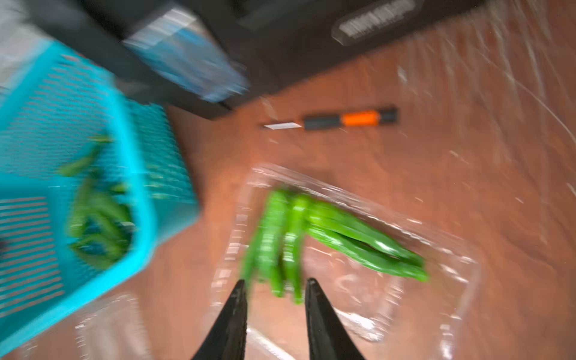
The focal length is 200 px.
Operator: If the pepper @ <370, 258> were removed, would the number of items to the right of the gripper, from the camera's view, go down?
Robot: yes
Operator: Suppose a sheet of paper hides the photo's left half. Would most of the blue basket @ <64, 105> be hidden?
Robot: yes
